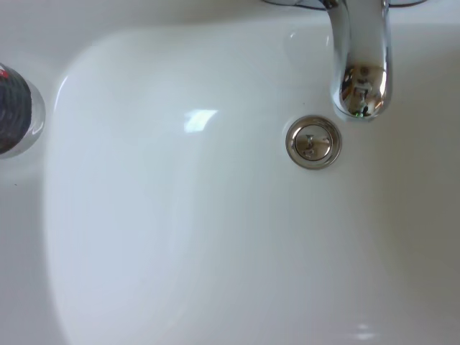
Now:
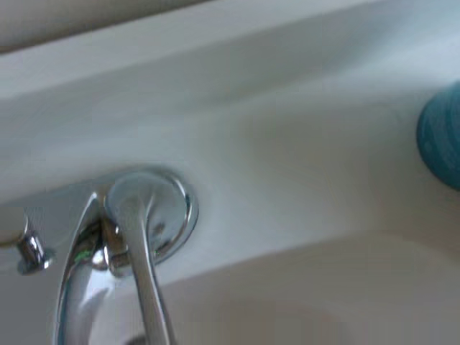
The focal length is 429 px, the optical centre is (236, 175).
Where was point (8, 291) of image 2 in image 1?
out of view
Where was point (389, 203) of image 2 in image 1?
out of view
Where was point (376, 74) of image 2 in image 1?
out of view
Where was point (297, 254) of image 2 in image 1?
out of view
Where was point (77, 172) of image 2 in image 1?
out of view
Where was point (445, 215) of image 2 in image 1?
out of view
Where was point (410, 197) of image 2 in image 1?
out of view
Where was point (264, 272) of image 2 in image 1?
out of view
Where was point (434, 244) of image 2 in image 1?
out of view
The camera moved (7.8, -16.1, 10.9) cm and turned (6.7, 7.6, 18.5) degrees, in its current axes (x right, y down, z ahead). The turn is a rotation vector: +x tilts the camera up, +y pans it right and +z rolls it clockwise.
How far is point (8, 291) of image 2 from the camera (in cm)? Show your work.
Same point in image 1: out of view, so can't triangulate
Estimated depth ~ 18.4 cm
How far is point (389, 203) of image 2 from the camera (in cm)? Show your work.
Same point in image 1: out of view, so can't triangulate
Estimated depth ~ 20.7 cm
